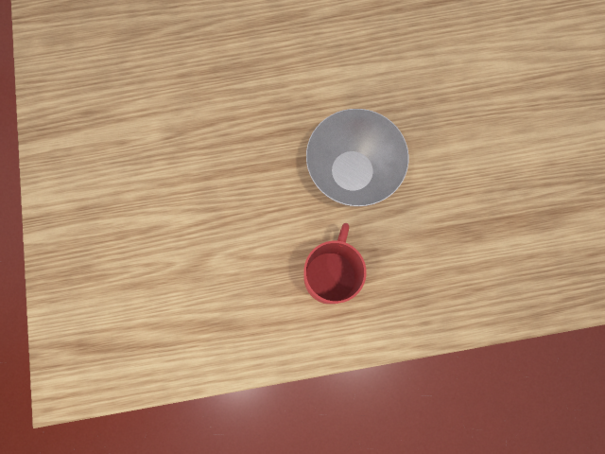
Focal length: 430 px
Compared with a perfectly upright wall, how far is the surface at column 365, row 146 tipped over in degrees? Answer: 42
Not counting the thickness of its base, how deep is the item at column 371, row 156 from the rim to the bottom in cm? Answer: 6.9
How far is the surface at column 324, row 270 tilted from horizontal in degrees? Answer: 0
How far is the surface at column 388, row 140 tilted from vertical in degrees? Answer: 29
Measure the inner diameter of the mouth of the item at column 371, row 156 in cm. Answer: 15.3
